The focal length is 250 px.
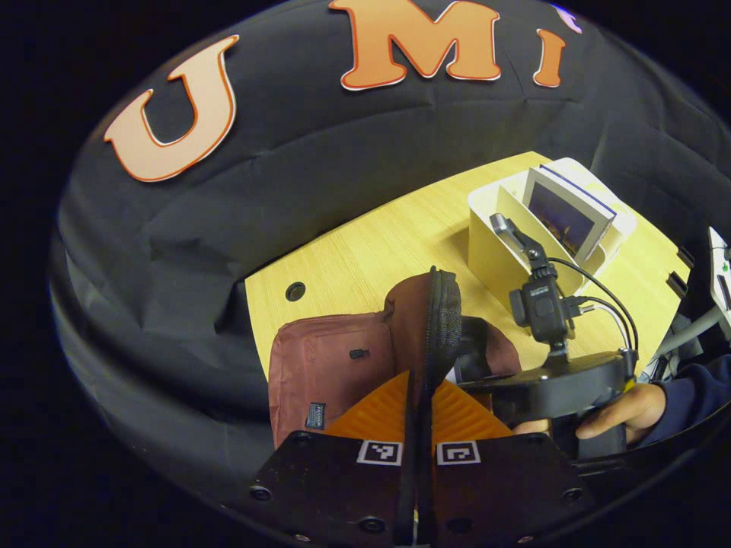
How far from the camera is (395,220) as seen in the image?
2.030 ft

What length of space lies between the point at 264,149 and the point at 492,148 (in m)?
0.613

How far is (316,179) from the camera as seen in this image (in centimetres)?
46.2

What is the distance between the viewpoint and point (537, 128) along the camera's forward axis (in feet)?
1.647

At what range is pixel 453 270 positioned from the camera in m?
0.489

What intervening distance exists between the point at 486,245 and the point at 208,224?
0.552m

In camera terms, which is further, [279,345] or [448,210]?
[448,210]

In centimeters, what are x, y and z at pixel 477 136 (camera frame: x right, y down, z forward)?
(27.0, -41.7, 49.6)

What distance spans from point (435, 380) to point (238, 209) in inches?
19.51

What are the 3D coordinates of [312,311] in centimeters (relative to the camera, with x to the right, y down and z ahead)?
(-11.8, 9.2, 52.3)

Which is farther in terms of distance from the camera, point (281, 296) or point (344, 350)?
point (281, 296)

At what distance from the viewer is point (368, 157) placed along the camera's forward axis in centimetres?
46.0

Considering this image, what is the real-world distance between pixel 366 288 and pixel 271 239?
268mm

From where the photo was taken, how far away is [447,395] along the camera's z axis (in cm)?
10.2

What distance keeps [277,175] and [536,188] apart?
46.2cm

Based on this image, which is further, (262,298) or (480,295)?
(262,298)

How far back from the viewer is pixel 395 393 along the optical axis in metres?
0.108

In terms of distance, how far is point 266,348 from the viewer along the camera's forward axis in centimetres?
49.4

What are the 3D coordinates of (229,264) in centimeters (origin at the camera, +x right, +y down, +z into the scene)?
(-35.3, -2.9, 55.9)

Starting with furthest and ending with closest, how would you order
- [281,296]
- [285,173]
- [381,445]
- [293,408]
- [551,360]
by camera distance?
1. [281,296]
2. [285,173]
3. [293,408]
4. [551,360]
5. [381,445]

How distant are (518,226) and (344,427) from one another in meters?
0.421

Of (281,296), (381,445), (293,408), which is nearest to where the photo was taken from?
(381,445)

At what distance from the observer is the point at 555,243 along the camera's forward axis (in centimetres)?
27.8
